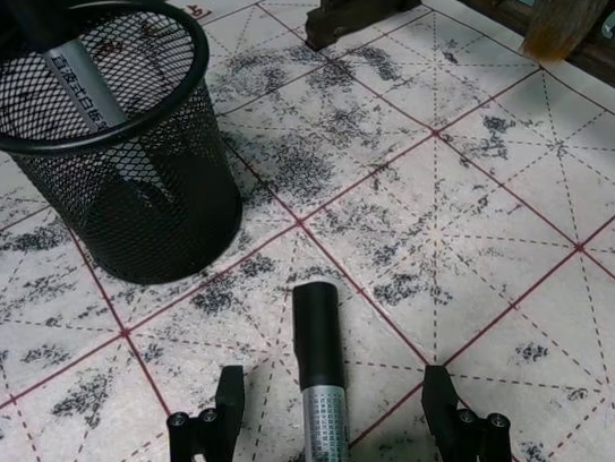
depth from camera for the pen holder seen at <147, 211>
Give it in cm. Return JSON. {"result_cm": 17.9}
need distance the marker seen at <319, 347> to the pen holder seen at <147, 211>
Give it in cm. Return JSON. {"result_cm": 8.8}
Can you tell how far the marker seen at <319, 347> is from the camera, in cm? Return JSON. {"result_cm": 17.9}
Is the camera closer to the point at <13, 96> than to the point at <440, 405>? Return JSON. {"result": false}
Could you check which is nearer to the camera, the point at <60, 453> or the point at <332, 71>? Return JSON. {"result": "point at <60, 453>"}
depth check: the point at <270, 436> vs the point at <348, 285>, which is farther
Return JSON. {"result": "point at <348, 285>"}
